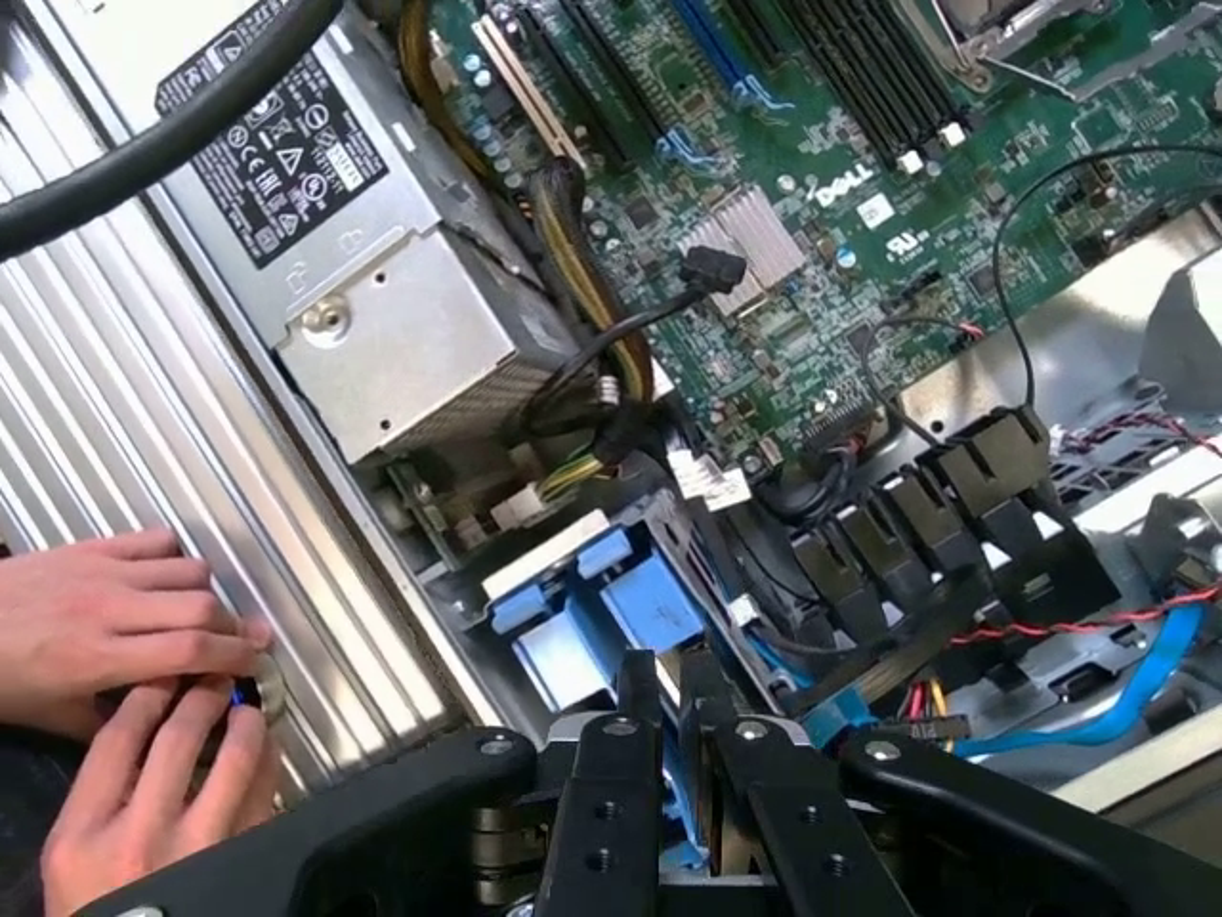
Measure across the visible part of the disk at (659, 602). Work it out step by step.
Real size: about 2.2 cm
Endpoints: (621, 628), (683, 586)
Apparent size = sqrt((683 - 621)^2 + (628 - 586)^2) = 75 px
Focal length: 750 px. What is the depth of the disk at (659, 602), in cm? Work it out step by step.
Depth = focal length * real size / apparent size = 750 * 2.2 / 75 = 22.0 cm
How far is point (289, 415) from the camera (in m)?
0.224
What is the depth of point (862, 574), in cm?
28.5
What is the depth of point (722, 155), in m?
0.348
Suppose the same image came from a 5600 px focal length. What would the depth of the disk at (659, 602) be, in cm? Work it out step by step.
Depth = focal length * real size / apparent size = 5600 * 2.2 / 75 = 164.3 cm
